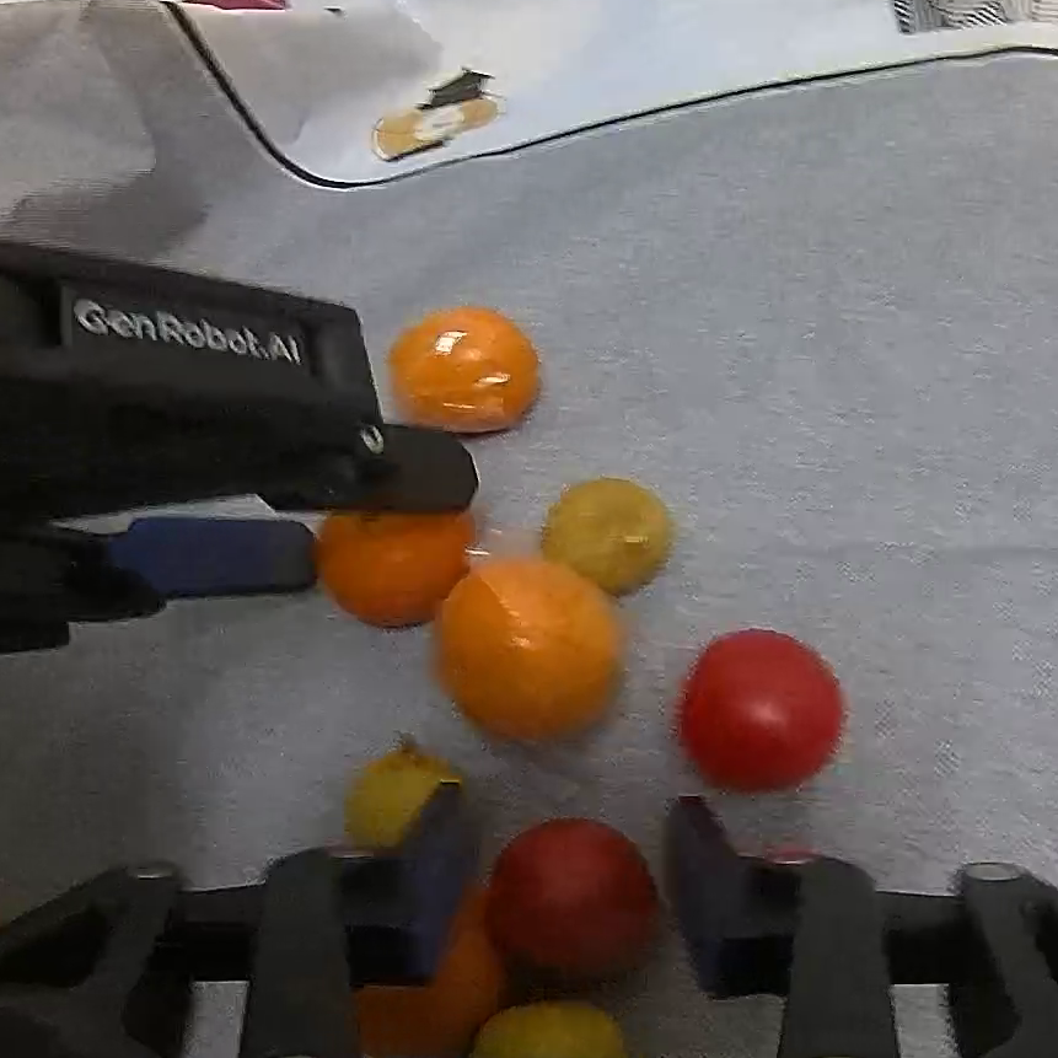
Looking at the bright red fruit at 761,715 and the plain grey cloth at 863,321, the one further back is the plain grey cloth.
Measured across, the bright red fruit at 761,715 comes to 1.2 inches.
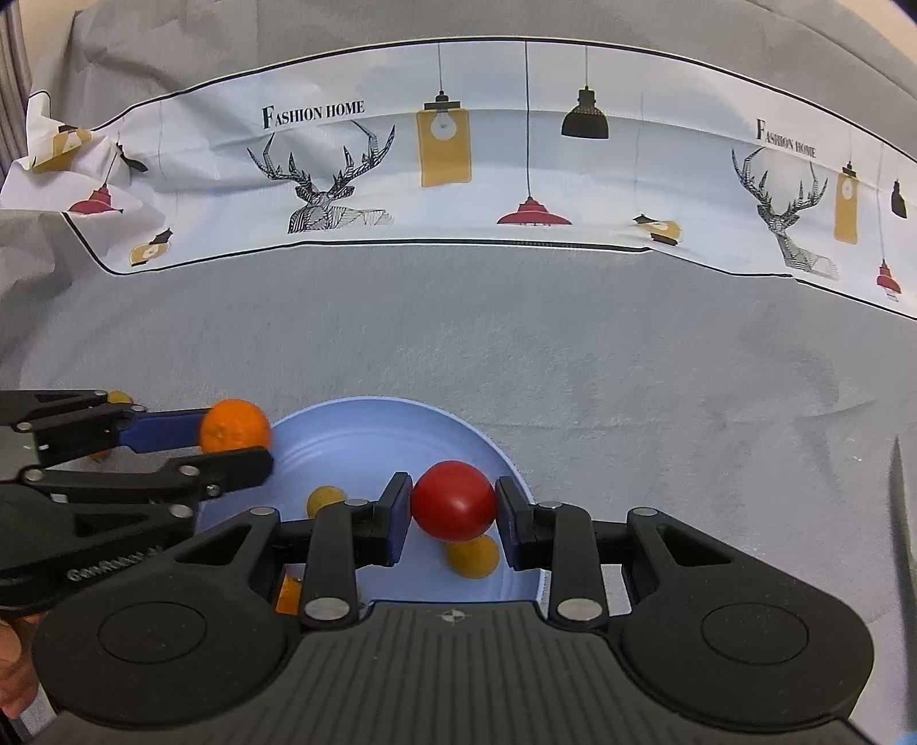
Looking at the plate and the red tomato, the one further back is the plate.
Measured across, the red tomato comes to 1.1 inches.
